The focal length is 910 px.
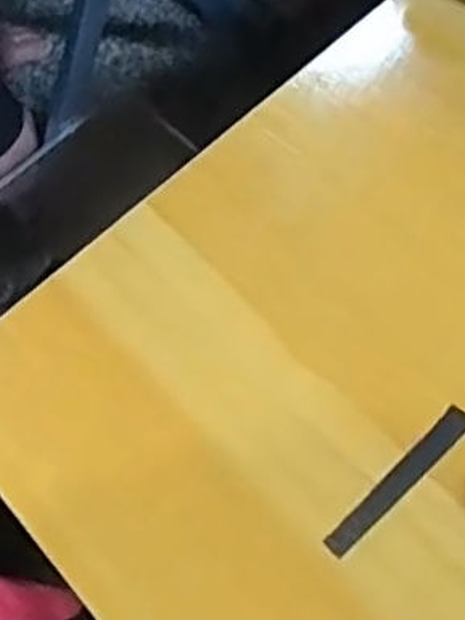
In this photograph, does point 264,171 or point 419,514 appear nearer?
point 419,514

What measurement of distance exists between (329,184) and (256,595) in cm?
17.5

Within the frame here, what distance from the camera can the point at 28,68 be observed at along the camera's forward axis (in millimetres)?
1073

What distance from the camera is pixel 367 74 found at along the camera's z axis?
0.422 m

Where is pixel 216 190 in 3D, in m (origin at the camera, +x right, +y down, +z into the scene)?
(-0.007, -0.054, 0.408)

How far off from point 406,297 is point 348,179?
61mm

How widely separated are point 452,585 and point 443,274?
0.399 ft

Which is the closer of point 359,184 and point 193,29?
point 359,184

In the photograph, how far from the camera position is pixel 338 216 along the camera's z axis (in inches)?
15.88

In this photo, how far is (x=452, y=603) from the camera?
338 mm

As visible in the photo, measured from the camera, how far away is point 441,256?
39.2 cm

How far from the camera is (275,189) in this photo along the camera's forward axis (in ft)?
1.341

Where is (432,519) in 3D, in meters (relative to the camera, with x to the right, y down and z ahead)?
(0.072, 0.075, 0.350)

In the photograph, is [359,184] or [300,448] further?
[359,184]

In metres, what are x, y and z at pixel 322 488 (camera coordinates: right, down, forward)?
(0.033, 0.066, 0.354)

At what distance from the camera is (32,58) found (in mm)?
1073

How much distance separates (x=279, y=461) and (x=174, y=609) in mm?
65

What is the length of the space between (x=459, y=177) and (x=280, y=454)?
5.78 inches

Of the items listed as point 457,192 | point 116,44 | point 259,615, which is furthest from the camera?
point 116,44

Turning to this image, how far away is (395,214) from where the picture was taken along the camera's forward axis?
401 mm

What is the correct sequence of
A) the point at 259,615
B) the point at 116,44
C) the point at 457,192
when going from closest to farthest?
the point at 259,615
the point at 457,192
the point at 116,44

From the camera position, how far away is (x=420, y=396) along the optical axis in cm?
36.8

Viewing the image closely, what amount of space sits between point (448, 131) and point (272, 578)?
208 mm
